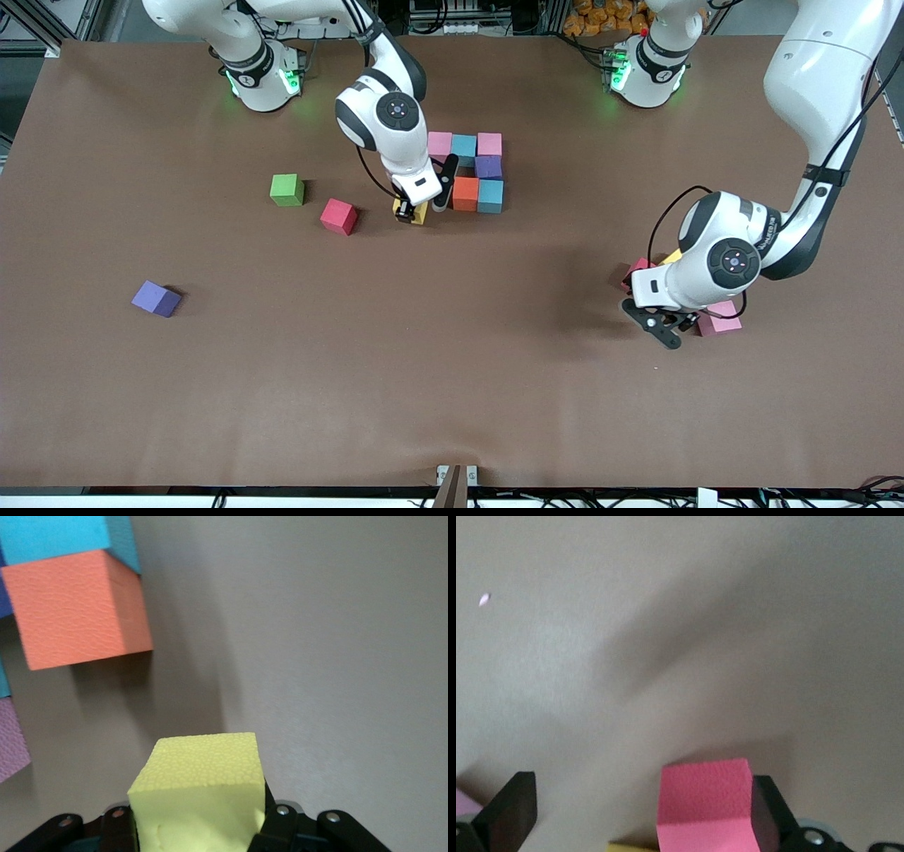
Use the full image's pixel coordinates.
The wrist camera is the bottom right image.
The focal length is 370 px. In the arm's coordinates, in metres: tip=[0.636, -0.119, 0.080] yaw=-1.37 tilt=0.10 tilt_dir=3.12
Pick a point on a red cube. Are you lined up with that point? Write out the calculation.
Red cube: pixel (704, 816)
Going straight down, the gripper lands at: (655, 723)
Error right in the picture ~ 0.030 m
Error up in the picture ~ -0.035 m
Picture right, in the arm's axes = (cos(yaw), sin(yaw)) = (cos(-1.37), sin(-1.37)) = (0.199, -0.980)
Picture up, in the arm's axes = (-sin(yaw), cos(yaw)) = (0.980, 0.199)
Move = error right * picture right + error up * picture up = 0.030 * (0.199, -0.980) + (-0.035) * (0.980, 0.199) = (-0.028, -0.036) m
New position = tip + move = (0.636, -0.119) + (-0.028, -0.036) = (0.608, -0.155) m
Distance to move = sqrt((-0.028)**2 + (-0.036)**2) = 0.046 m
Lined up (within 0.02 m)? 0.046 >= 0.02, so no
